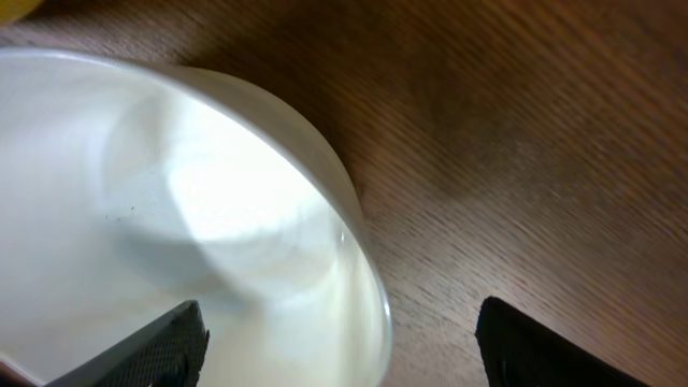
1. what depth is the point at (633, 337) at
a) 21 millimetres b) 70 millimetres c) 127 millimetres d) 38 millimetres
c) 127 millimetres
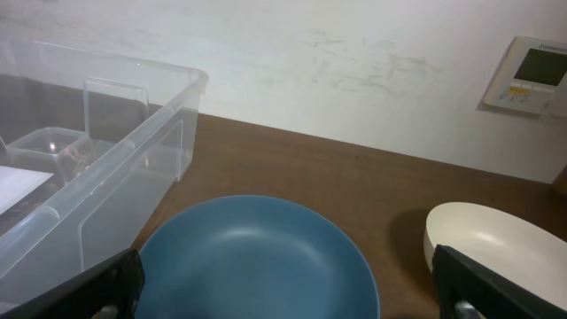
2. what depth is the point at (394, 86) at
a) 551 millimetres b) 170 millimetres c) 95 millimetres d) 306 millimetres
a) 551 millimetres
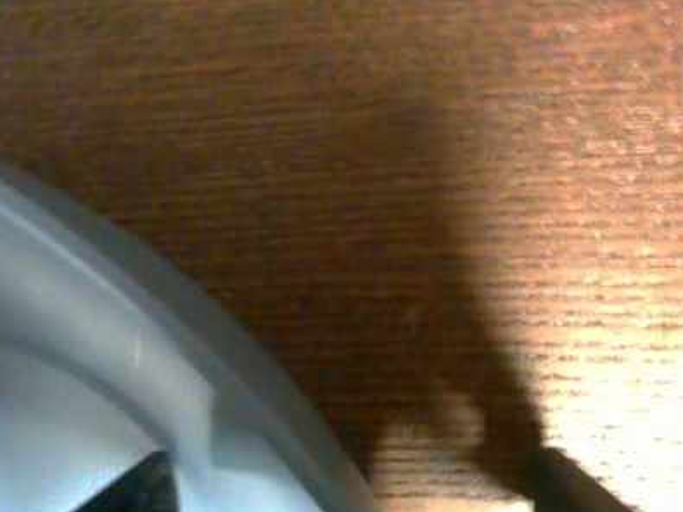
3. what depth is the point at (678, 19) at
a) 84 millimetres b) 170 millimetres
a) 84 millimetres
